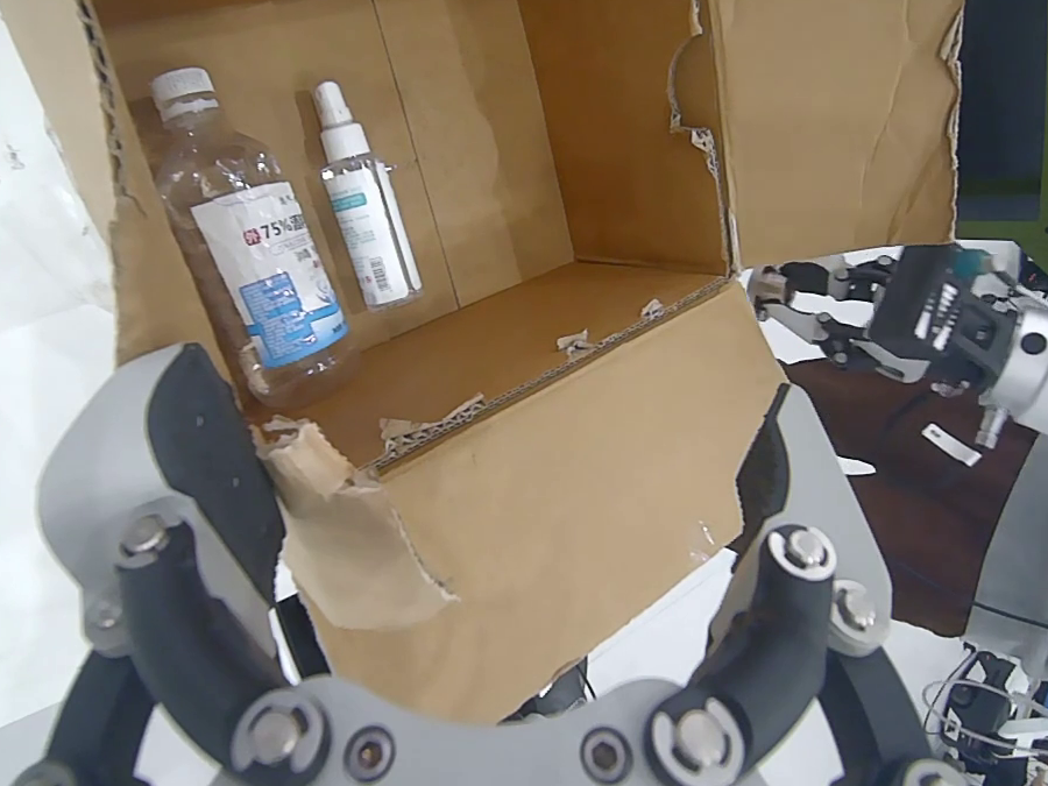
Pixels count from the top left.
Question: how long is the blue-and-white label located at [257, 235] actually, not in the image
No need to be exact.
Answer: 4 inches

Question: I'm curious how wide the blue-and-white label located at [257, 235] is. No need to be exact.
Answer: 2 inches

Question: How far back from the lens is the cardboard box located at [630, 61]? No need to be exact.
Answer: 13 inches

